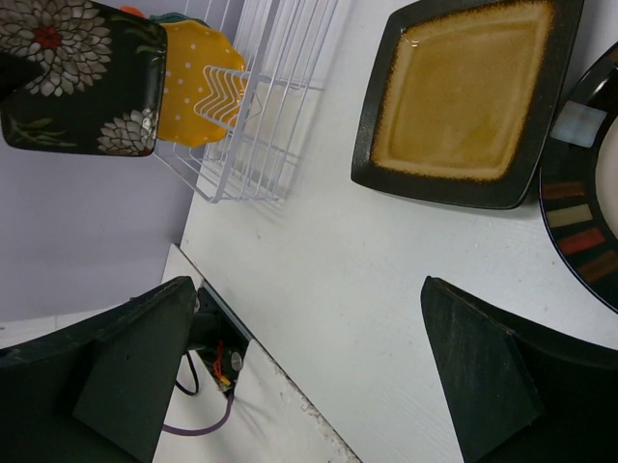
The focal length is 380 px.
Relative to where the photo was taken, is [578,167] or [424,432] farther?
[424,432]

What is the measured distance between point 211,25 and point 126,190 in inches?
14.55

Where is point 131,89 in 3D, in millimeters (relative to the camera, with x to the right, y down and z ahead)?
(-247, -200, 535)

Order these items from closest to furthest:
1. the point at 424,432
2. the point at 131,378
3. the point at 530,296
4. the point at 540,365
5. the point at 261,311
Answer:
the point at 540,365 → the point at 131,378 → the point at 530,296 → the point at 424,432 → the point at 261,311

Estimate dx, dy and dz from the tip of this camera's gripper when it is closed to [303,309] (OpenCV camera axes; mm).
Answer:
(-3, 83, 350)

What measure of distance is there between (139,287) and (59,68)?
52.5 centimetres

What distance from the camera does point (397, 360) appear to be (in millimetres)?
381

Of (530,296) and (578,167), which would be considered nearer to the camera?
(578,167)

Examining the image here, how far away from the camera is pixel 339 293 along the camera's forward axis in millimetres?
454

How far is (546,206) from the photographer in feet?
0.884

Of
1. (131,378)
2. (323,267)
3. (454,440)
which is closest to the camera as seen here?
(131,378)

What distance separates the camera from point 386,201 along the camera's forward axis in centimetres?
41.5

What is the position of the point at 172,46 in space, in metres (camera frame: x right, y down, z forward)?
(-0.207, -0.285, 0.587)

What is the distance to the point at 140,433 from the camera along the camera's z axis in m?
0.103

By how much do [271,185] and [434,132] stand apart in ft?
0.931

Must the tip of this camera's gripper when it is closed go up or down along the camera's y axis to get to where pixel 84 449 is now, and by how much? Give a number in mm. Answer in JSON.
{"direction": "down", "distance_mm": 25}

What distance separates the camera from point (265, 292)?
22.48 inches

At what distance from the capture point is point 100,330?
3.52 inches

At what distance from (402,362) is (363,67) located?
1.132ft

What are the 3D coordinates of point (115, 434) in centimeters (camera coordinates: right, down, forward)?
(-4.5, 4.9, 9.0)

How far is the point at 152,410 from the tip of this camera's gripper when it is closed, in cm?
6.8

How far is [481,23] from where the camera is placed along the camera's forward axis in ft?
1.116

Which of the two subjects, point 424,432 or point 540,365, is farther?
point 424,432

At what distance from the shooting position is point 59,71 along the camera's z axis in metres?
0.478

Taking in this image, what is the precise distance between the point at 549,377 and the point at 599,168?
25.7cm

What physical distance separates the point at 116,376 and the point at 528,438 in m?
0.091

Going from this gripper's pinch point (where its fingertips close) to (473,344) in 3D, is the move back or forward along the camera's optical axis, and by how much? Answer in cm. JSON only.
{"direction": "back", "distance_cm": 4.8}
